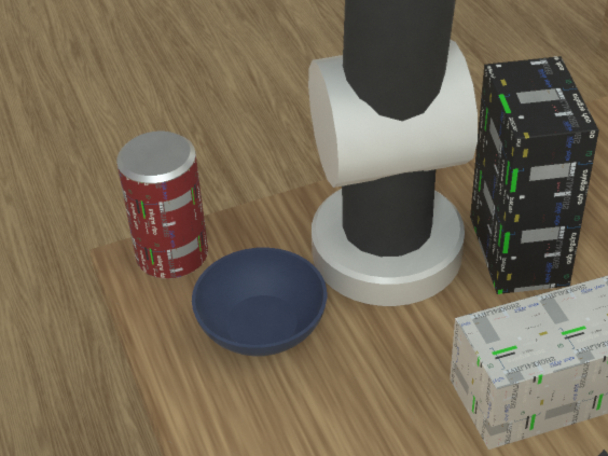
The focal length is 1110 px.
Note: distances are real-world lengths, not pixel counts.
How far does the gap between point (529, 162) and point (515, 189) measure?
28mm

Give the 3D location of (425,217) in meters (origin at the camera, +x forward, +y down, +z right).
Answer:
(0.932, -0.009, 0.102)

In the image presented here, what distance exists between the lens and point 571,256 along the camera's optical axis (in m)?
0.933

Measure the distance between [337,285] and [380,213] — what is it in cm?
8.1

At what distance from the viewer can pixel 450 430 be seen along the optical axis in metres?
0.857

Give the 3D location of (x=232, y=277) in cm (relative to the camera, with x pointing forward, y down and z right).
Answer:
(95.6, 4.3, -6.2)

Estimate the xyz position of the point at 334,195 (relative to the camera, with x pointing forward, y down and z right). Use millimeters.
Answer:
(1002, -29, 28)

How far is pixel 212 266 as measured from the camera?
0.940 m

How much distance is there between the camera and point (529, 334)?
0.825m

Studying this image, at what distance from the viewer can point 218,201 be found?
85.16 inches

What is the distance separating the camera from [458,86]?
841mm

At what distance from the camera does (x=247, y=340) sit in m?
0.923

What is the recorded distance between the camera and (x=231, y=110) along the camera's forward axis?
93.28 inches

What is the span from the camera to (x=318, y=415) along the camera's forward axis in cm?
87.1
